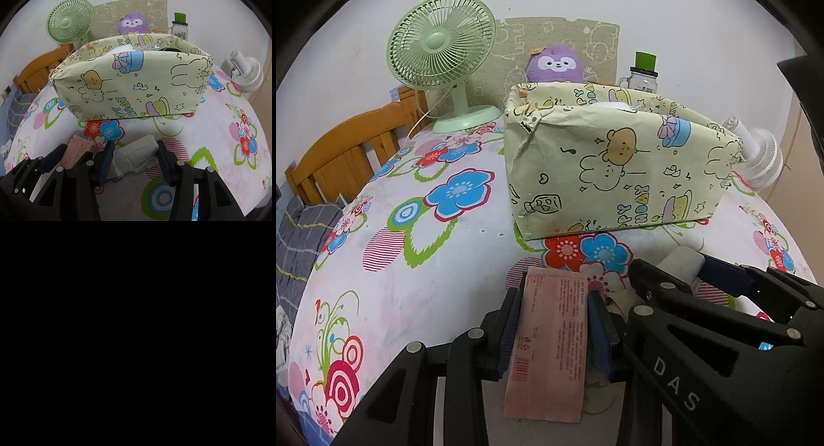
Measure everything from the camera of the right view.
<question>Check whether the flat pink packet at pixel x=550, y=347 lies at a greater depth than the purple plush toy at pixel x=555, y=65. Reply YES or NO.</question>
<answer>NO</answer>
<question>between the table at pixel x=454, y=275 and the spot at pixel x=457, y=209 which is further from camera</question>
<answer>the spot at pixel x=457, y=209</answer>
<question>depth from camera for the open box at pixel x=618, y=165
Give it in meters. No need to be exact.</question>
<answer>0.12 meters</answer>
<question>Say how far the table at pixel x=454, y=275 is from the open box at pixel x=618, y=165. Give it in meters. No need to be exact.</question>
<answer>0.13 meters</answer>
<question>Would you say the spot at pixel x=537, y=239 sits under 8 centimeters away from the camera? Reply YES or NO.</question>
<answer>NO</answer>
